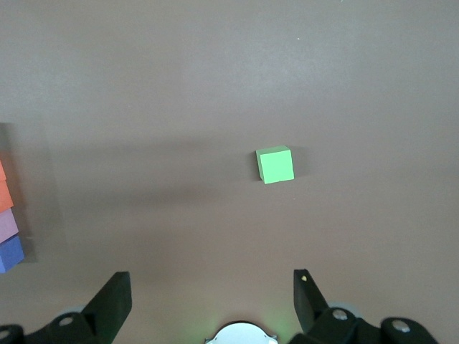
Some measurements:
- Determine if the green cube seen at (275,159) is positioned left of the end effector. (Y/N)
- N.
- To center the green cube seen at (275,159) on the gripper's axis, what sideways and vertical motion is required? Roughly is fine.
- 10 cm right; 4 cm up.
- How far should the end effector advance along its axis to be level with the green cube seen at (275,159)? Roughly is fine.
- 37 cm.
